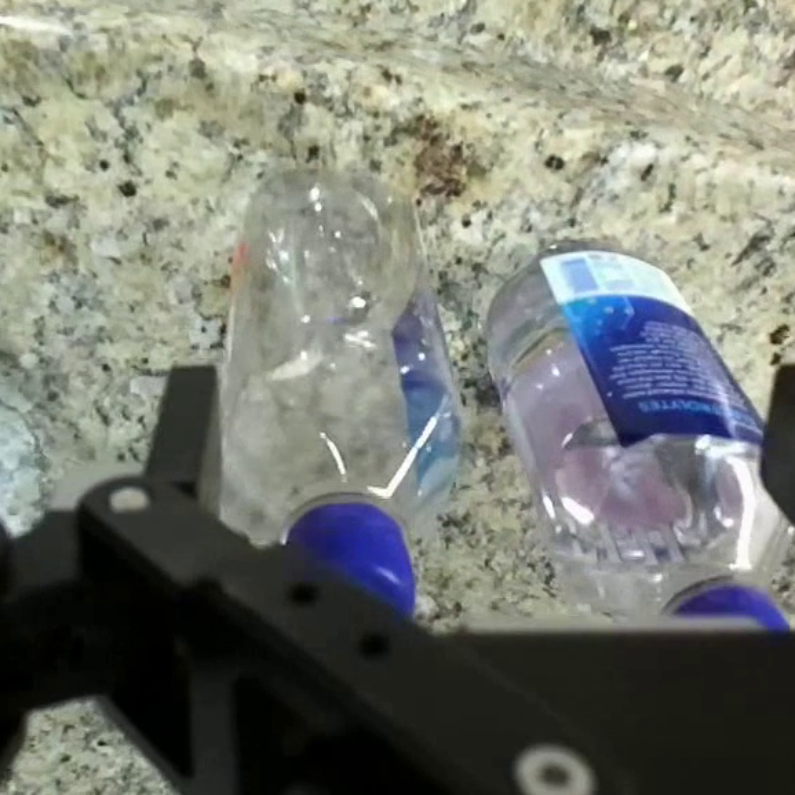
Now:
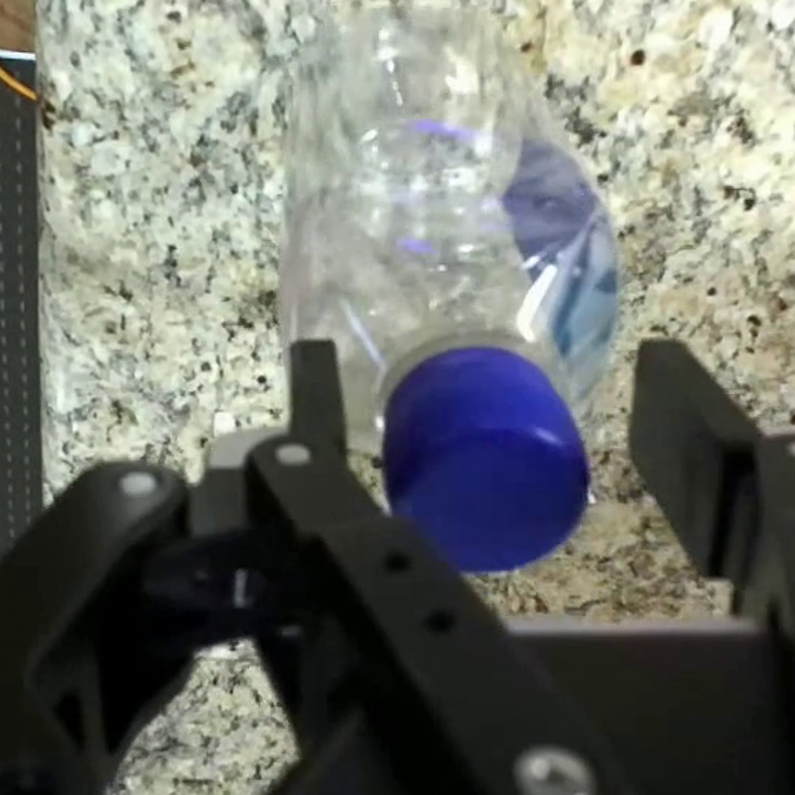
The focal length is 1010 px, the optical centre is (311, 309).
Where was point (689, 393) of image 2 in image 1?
on the gripper
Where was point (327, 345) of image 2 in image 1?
moved
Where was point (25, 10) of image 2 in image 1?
out of view
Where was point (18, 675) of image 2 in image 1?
on the gripper
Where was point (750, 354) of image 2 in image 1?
out of view
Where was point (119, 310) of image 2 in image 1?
out of view
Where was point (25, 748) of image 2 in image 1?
on the gripper
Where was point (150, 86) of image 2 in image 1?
out of view
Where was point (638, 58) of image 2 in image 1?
out of view
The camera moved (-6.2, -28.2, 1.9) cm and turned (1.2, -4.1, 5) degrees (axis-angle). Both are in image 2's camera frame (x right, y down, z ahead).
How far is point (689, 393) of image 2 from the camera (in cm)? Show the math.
Match in image 1: it moves with the camera, so can't triangulate
Depth ~ 14.7 cm
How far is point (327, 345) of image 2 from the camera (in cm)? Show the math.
Match in image 1: it moved, so can't triangulate
Depth ~ 16.1 cm
